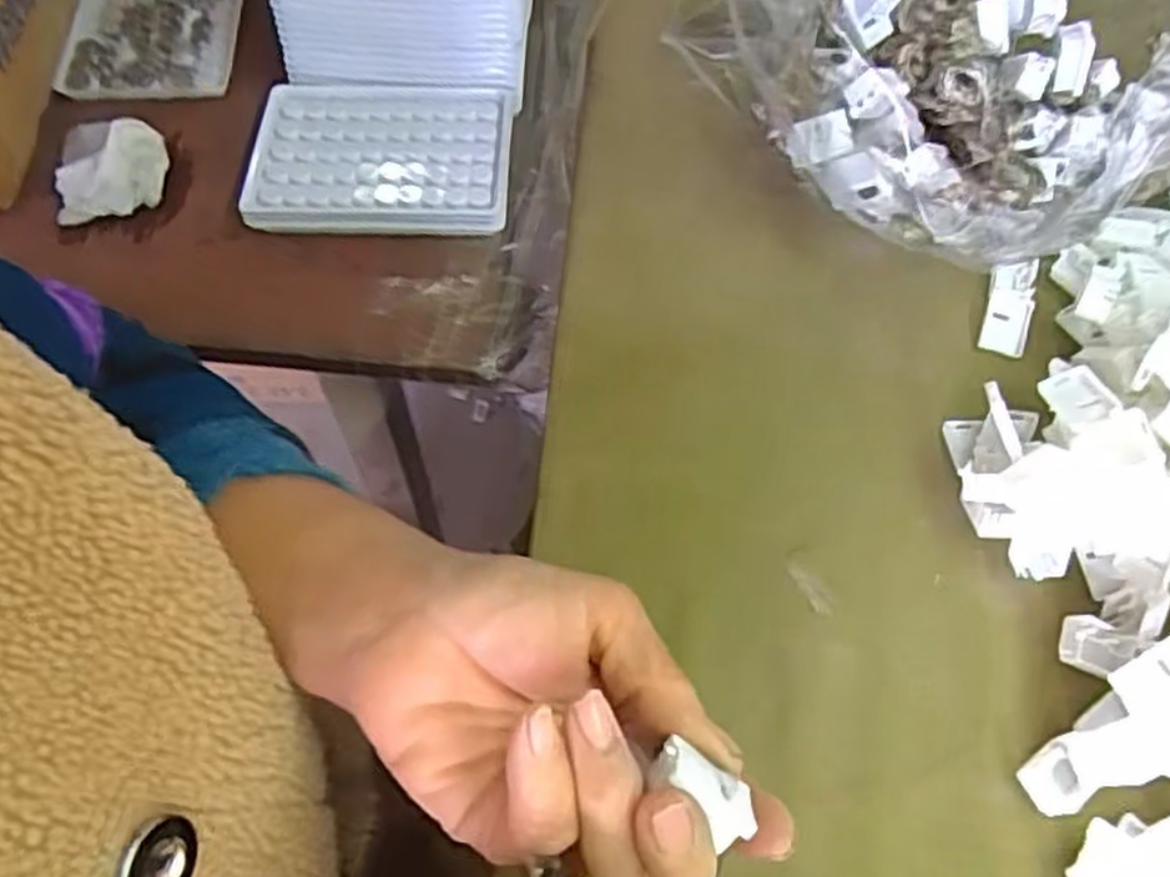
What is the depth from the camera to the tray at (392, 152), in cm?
48.5
